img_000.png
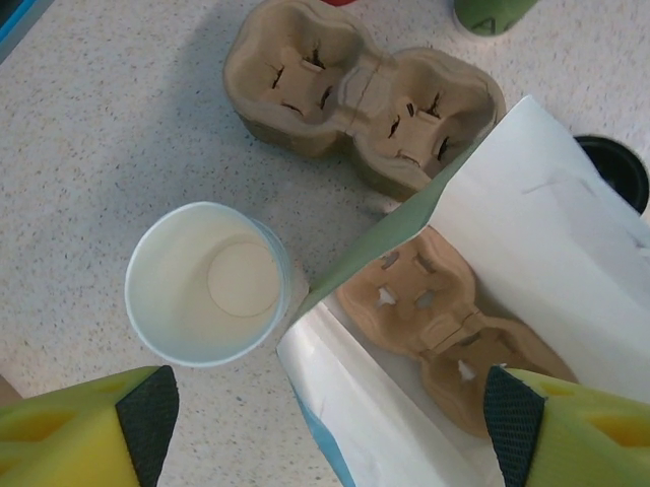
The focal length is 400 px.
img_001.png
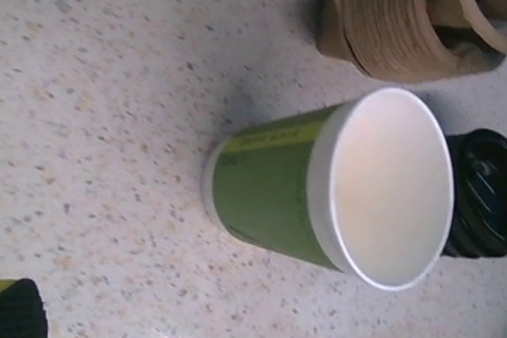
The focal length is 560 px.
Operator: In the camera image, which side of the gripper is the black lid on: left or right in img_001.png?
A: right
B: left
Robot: A
